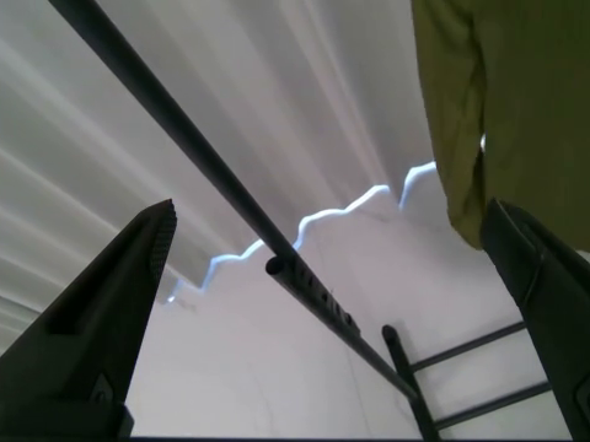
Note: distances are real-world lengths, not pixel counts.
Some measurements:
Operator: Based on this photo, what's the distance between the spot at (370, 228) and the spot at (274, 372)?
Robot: 54.1 centimeters.
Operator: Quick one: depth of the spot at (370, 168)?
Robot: 127.2 centimeters.
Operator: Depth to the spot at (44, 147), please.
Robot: 101.3 centimeters.
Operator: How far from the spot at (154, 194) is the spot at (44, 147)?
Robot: 30.6 centimeters.
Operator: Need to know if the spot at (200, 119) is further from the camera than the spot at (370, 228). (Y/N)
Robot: N.
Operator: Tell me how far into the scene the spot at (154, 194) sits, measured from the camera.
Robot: 120.1 centimeters.
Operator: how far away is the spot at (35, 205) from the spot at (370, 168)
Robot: 99.4 centimeters.
